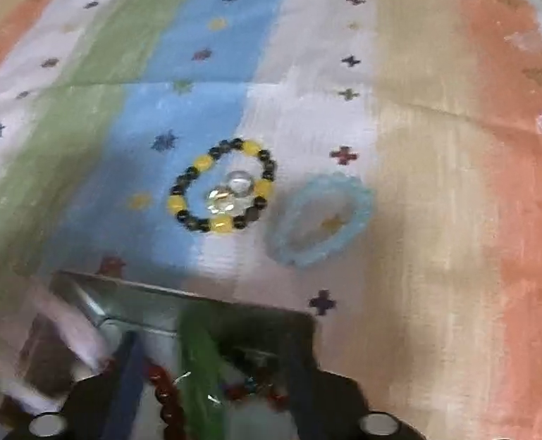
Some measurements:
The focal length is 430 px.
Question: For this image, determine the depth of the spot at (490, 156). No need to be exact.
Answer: 0.30 m

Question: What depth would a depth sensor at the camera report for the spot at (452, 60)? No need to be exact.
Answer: 0.36 m

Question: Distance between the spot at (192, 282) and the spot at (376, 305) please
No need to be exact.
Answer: 0.11 m

